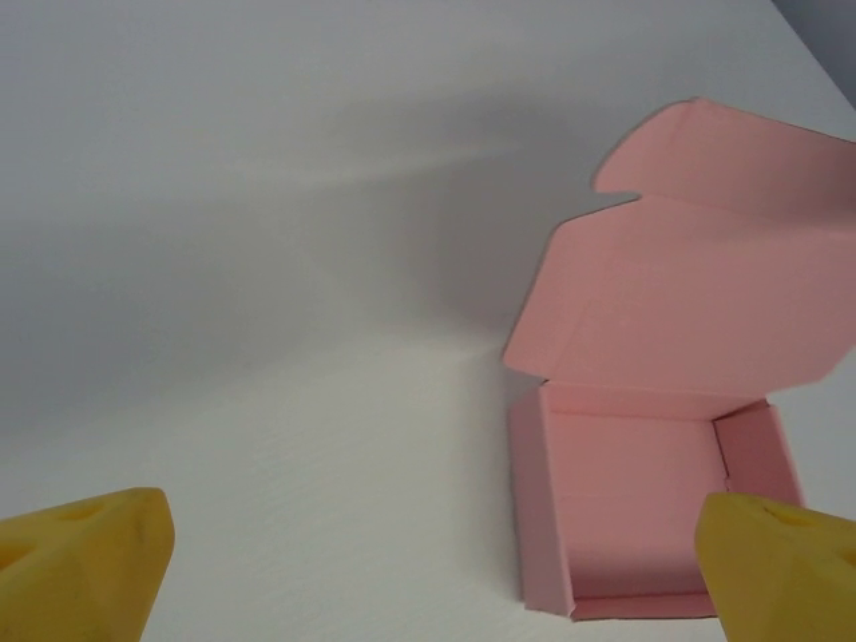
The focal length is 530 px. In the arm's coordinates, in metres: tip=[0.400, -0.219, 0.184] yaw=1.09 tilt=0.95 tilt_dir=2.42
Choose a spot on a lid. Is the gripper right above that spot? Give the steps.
Lid: pixel (689, 302)
Spot straight below the gripper: (318, 551)
Offset right in the image ~ 0.148 m
Offset up in the image ~ 0.103 m
Image right, in the arm's axes = (cos(yaw), sin(yaw)) = (cos(1.09), sin(1.09)) = (0.462, 0.887)
Image up, in the arm's axes = (-sin(yaw), cos(yaw)) = (-0.887, 0.462)
Move = offset right * image right + offset up * image up = 0.148 * (0.462, 0.887) + 0.103 * (-0.887, 0.462) = (-0.023, 0.179) m
Target = tip + move = (0.400, -0.219) + (-0.023, 0.179) = (0.377, -0.040) m
Length of the move = sqrt((-0.023)**2 + 0.179**2) = 0.180 m
Lined up (within 0.02 m)? 0.180 >= 0.02, so no
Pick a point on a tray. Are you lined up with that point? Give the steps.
Tray: pixel (639, 508)
Spot straight below the gripper: (318, 551)
Offset right in the image ~ 0.176 m
Offset up in the image ~ 0.024 m
Image right, in the arm's axes = (cos(yaw), sin(yaw)) = (cos(1.09), sin(1.09)) = (0.462, 0.887)
Image up, in the arm's axes = (-sin(yaw), cos(yaw)) = (-0.887, 0.462)
Move = offset right * image right + offset up * image up = 0.176 * (0.462, 0.887) + 0.024 * (-0.887, 0.462) = (0.060, 0.167) m
Target = tip + move = (0.400, -0.219) + (0.060, 0.167) = (0.460, -0.052) m
Length of the move = sqrt(0.060**2 + 0.167**2) = 0.177 m
Lined up (within 0.02 m)? 0.177 >= 0.02, so no
